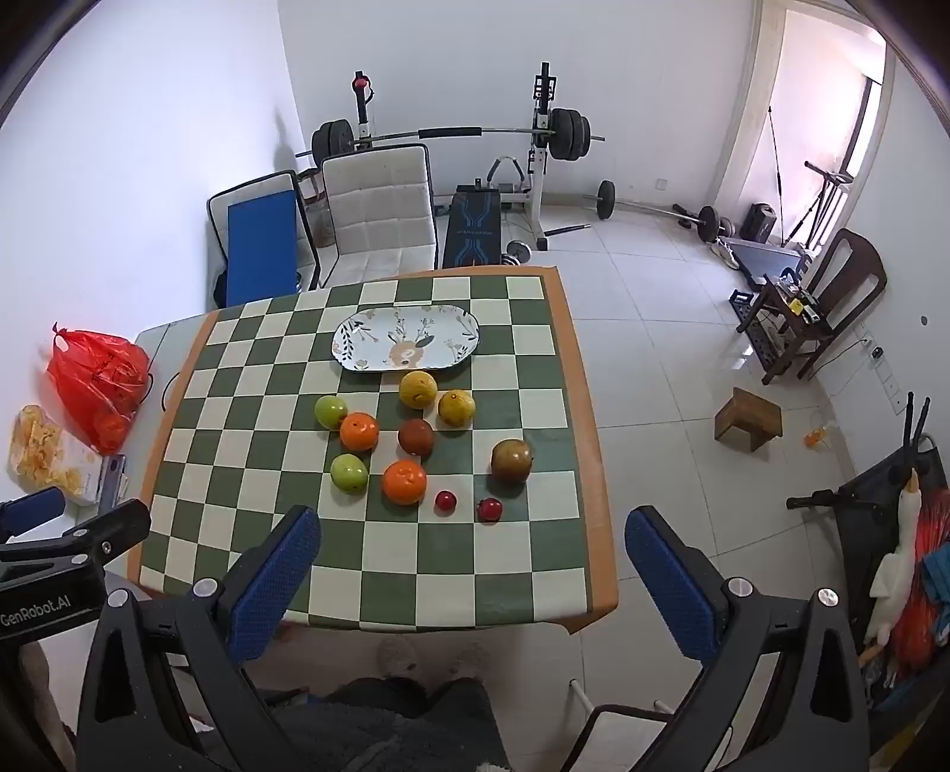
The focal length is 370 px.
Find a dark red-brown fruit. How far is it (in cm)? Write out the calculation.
Location: (416, 437)
Edges: (398, 431), (434, 443)
Apparent size = sqrt((434 - 398)^2 + (443 - 431)^2) = 38 px
Real size: about 5.5 cm
Distance = focal length * real size / apparent size = 370 * 5.5 / 38 = 53.6 cm
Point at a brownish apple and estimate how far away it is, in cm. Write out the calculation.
Location: (512, 459)
Edges: (511, 439), (511, 484)
Apparent size = 484 - 439 = 45 px
Real size: about 6.5 cm
Distance = focal length * real size / apparent size = 370 * 6.5 / 45 = 53.4 cm
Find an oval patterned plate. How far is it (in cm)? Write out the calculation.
Location: (363, 339)
Edges: (332, 341), (480, 334)
Apparent size = sqrt((480 - 332)^2 + (341 - 334)^2) = 148 px
Real size: about 28.1 cm
Distance = focal length * real size / apparent size = 370 * 28.1 / 148 = 70.2 cm
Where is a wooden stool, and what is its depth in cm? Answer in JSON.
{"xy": [747, 419], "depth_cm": 117.2}
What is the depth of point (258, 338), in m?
0.705
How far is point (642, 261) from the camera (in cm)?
199.0
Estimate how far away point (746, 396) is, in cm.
120.9
